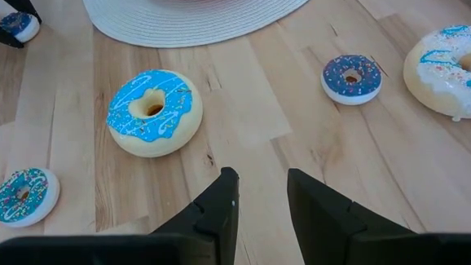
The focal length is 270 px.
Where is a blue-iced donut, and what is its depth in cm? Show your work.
Position in the image: (352, 77)
Edges: (322, 79), (380, 79)
Apparent size = 380 - 322 = 58 px
True size ≈ 4.6 cm
Distance from the camera = focal length * true size / apparent size = 270 * 4.6 / 58 = 21.4 cm
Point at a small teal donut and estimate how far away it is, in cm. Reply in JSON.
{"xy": [13, 207], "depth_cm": 20.7}
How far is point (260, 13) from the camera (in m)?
0.300
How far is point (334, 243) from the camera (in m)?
0.066
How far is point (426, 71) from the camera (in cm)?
20.4
